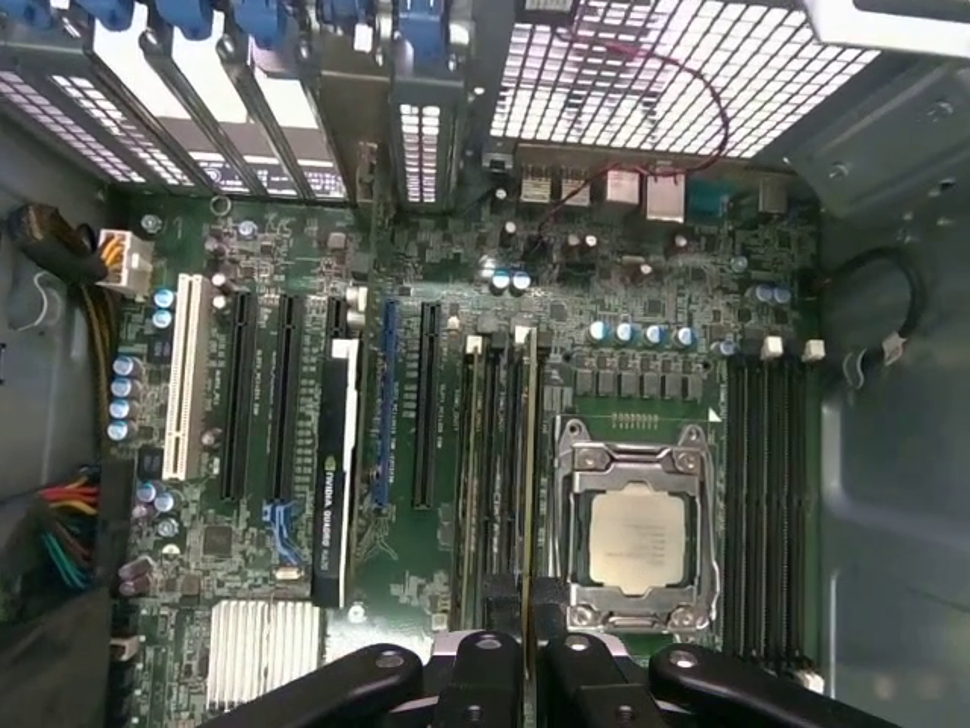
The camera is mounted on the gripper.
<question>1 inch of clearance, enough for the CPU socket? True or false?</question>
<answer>False</answer>
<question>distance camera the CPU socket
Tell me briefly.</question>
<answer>Maybe 10.5 inches.</answer>
